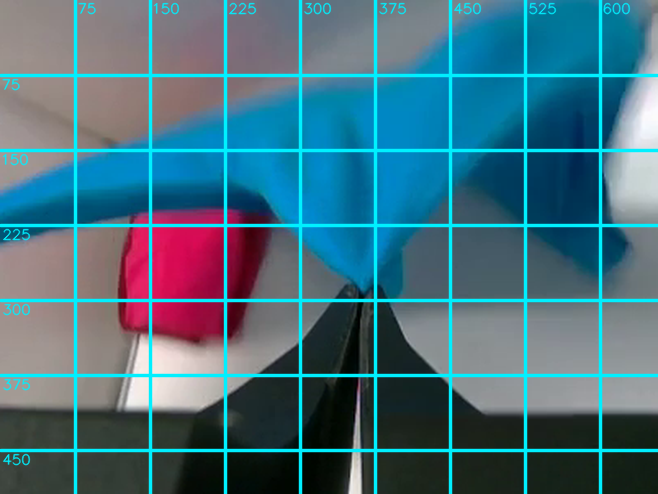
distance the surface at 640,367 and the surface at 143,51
66.7 cm
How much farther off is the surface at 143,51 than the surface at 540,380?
27.5 cm
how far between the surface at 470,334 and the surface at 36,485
58.4 cm
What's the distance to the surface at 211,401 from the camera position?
81.4 cm
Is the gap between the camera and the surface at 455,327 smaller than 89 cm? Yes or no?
yes
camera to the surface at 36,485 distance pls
3.3 cm
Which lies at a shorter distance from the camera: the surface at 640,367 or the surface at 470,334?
the surface at 640,367
